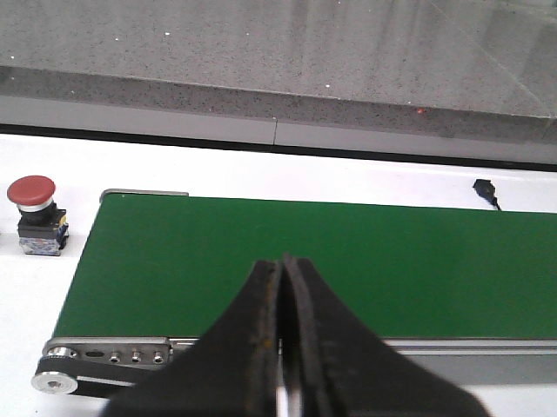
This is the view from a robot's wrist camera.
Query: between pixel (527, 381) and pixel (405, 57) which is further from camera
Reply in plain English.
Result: The more distant is pixel (405, 57).
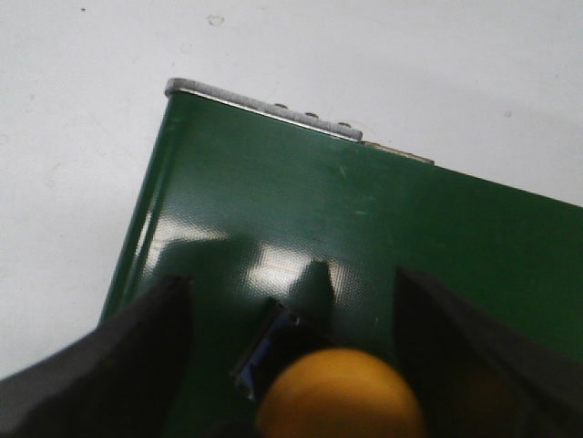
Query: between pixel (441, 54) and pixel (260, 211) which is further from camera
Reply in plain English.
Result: The more distant is pixel (441, 54).
